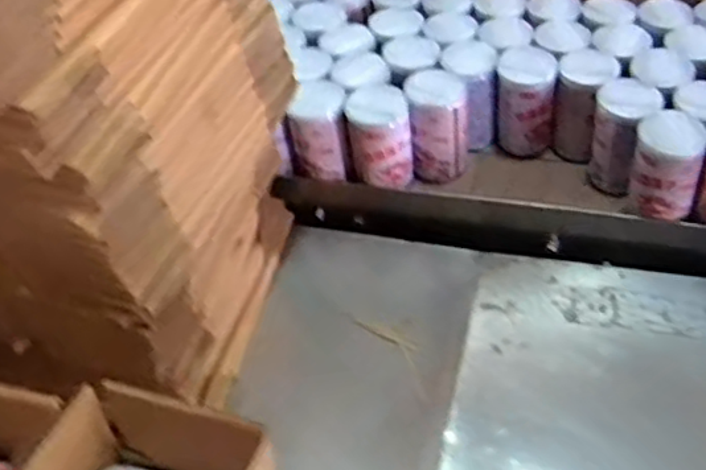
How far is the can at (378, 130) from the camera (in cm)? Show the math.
Opposite edges: (374, 85), (384, 187)
True size ≈ 11.2 cm
Size in pixels = √((384 − 374)² + (187 − 85)²) = 102 px
Focal length ≈ 760 px
Distance = focal length × true size ÷ size in pixels = 760 × 11.2 ÷ 102 = 83.5 cm
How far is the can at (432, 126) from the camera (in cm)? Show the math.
Opposite edges: (430, 68), (446, 184)
True size ≈ 13.0 cm
Size in pixels = √((446 − 430)² + (184 − 68)²) = 117 px
Distance = focal length × true size ÷ size in pixels = 760 × 13.0 ÷ 117 = 84.4 cm
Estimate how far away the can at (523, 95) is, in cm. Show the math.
Opposite edges: (527, 46), (527, 158)
True size ≈ 13.0 cm
Size in pixels = 158 − 46 = 112 px
Distance = focal length × true size ÷ size in pixels = 760 × 13.0 ÷ 112 = 88.2 cm
